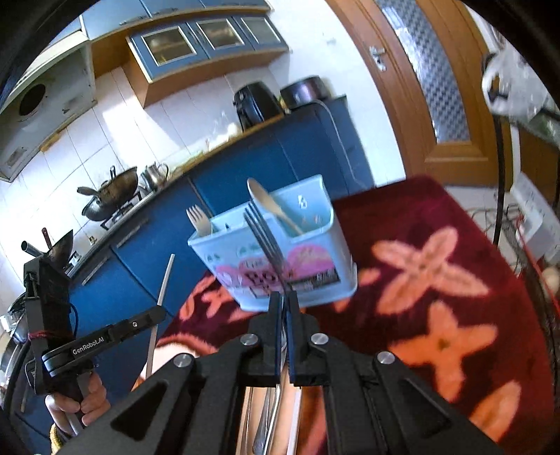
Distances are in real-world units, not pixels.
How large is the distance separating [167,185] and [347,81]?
135.0cm

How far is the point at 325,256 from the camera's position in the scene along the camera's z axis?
0.231 meters

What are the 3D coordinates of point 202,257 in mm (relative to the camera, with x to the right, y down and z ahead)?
(-107, 41, 284)

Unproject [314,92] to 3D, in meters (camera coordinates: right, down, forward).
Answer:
(0.224, -0.907, 1.222)

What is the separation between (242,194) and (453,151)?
1.328m

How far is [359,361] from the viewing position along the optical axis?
67 millimetres

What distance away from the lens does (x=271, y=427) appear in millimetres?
135

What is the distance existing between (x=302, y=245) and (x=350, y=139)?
4.632 ft

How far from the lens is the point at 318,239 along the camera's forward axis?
0.723 feet

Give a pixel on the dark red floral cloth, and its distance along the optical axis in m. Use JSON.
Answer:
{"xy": [438, 280], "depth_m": 0.197}

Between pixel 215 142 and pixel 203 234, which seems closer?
pixel 203 234

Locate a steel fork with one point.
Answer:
(263, 234)

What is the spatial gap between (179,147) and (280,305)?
52.11 inches

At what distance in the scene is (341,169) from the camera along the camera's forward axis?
4.328ft

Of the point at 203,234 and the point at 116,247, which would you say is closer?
the point at 203,234

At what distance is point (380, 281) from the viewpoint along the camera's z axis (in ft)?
0.806

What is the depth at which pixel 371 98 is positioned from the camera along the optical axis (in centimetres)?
119.3

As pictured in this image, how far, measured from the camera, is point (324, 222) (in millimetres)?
271

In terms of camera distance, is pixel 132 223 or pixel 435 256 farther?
pixel 132 223
